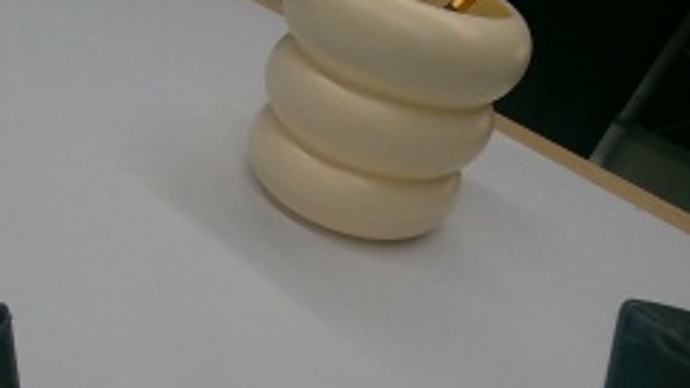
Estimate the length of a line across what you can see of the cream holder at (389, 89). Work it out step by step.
True size ≈ 9.6 cm
Edges: (269, 62), (488, 135)
Apparent size = sqrt((488 - 269)^2 + (135 - 62)^2) = 231 px
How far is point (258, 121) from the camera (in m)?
0.286
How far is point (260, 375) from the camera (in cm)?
20.3
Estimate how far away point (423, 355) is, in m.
0.230
